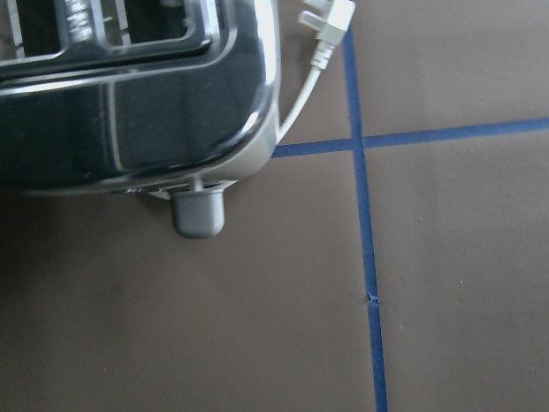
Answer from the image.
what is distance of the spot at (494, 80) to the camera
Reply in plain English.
About 13.6 inches from the camera.
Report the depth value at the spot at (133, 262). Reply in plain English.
It's 14.0 inches away.
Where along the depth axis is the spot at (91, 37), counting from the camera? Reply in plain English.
About 6.5 inches from the camera.
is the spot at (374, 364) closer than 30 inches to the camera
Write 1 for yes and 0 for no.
1
